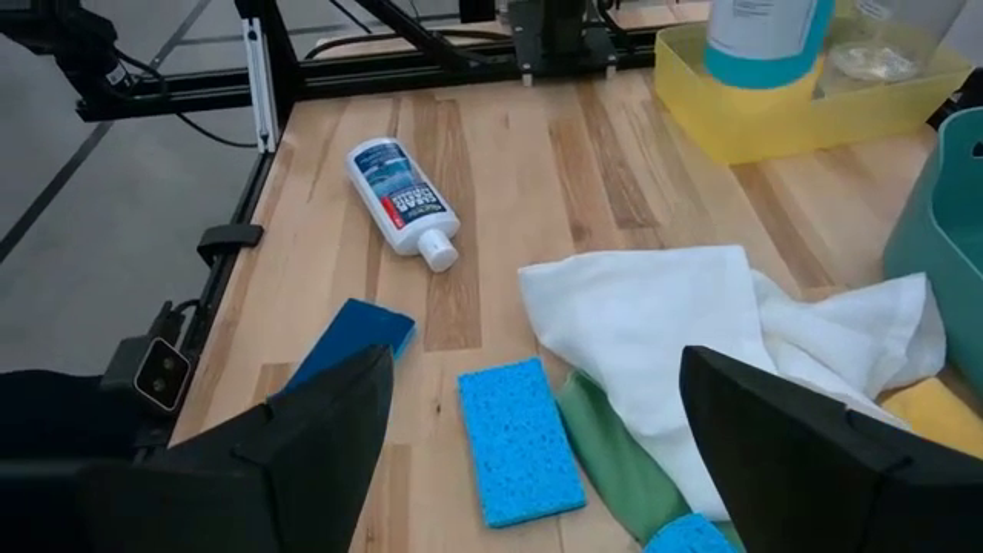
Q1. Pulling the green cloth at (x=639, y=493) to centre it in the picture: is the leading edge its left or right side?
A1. left

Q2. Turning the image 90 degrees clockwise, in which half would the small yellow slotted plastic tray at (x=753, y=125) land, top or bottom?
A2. bottom

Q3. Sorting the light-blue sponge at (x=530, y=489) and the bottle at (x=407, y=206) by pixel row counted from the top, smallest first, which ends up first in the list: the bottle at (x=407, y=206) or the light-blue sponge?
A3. the bottle

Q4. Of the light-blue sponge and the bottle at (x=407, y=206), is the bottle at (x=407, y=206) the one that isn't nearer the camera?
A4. yes

